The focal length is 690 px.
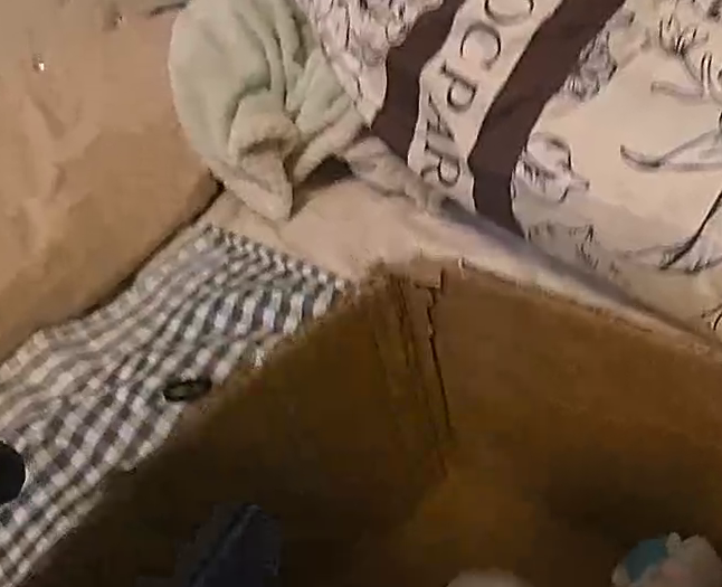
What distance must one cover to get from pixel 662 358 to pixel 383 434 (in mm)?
145

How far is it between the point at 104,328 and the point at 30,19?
2.834 ft

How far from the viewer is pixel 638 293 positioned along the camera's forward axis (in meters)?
0.415

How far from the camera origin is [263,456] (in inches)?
10.89

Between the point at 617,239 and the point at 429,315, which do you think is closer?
the point at 429,315

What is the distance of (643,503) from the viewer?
0.927ft

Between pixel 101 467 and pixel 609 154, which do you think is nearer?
pixel 609 154

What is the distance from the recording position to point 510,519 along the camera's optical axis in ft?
1.139

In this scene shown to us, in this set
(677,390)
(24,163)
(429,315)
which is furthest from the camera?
(24,163)

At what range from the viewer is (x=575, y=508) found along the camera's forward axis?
1.057 feet

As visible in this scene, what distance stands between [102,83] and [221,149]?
7.17 inches

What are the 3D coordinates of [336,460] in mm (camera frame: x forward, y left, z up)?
(310, 13, -75)

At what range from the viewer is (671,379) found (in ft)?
0.770

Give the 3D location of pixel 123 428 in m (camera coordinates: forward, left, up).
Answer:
(0.458, 0.170, -0.090)

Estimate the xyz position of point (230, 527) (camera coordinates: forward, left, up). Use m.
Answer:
(0.107, 0.023, -0.037)

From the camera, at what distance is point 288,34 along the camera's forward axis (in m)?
0.654

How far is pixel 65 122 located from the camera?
0.644 metres

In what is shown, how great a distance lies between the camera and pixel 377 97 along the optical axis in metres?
0.509

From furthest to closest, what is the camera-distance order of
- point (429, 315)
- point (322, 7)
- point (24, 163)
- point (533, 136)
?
point (24, 163)
point (322, 7)
point (533, 136)
point (429, 315)

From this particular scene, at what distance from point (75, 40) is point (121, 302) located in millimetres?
836

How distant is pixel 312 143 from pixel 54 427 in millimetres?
346

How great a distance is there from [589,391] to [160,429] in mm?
299

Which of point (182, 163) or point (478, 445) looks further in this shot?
point (182, 163)
